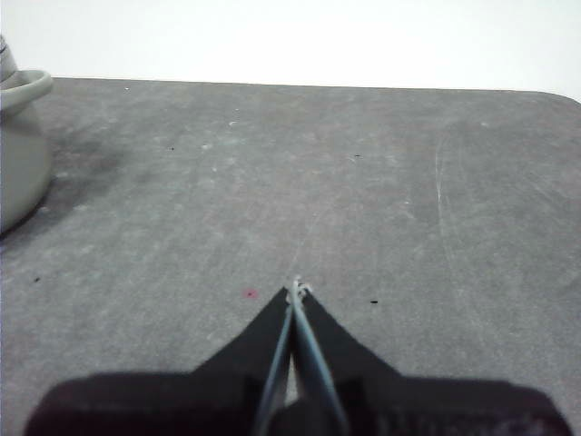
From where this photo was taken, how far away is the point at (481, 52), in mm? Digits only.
667
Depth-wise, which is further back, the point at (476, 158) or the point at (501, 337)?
point at (476, 158)
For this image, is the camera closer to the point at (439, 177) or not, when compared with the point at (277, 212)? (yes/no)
no
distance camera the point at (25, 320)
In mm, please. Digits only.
270
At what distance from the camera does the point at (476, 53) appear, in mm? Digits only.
669
